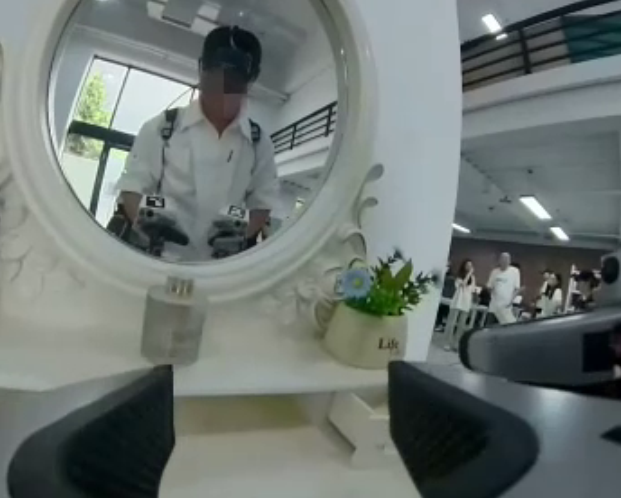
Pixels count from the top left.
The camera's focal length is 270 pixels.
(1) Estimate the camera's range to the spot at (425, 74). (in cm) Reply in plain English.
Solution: From the lens, the spot at (425, 74) is about 60.0 centimetres away.
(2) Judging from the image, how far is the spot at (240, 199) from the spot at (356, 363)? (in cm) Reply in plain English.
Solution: A straight line from the spot at (240, 199) to the spot at (356, 363) would be 28.8 centimetres long.
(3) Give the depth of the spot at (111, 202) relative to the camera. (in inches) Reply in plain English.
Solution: The camera is separated from the spot at (111, 202) by 11.3 inches.
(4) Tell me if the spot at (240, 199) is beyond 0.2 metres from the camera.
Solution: yes
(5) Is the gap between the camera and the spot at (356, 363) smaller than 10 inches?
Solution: no
